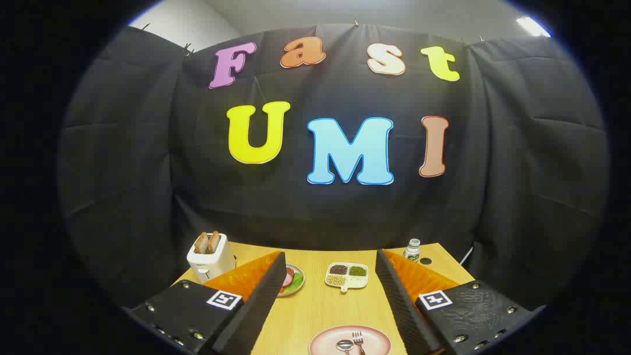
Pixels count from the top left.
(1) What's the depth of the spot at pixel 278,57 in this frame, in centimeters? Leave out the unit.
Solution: 70.8
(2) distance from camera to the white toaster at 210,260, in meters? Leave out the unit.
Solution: 0.455
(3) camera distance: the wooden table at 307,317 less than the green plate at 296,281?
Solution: yes
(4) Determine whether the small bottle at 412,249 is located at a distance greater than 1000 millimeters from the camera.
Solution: no
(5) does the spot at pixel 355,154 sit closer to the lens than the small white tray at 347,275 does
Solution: no
